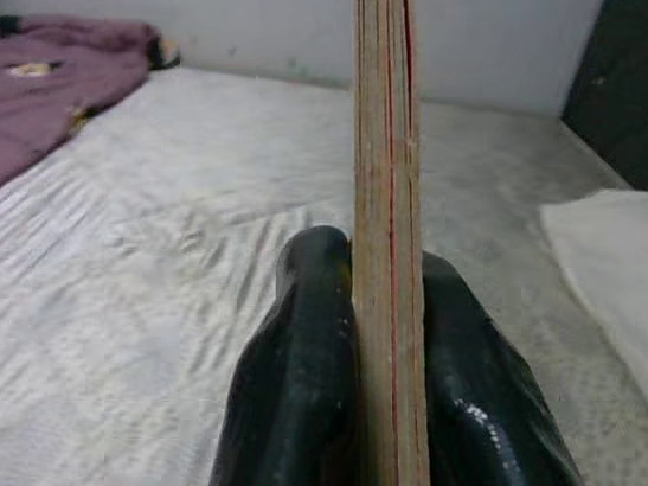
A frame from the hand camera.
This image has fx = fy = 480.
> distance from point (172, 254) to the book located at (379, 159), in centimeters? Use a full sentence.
The distance of point (172, 254) from the book located at (379, 159) is about 65.7 centimeters.
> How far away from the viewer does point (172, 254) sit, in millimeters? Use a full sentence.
In this image, the depth of point (172, 254) is roughly 688 millimeters.
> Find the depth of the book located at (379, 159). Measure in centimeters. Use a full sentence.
Measured from the camera, the book located at (379, 159) is 7.1 centimeters away.
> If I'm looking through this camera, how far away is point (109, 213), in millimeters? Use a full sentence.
The distance between the lens and point (109, 213) is 756 millimeters.
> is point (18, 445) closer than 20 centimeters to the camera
no
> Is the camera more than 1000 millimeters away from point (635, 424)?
no
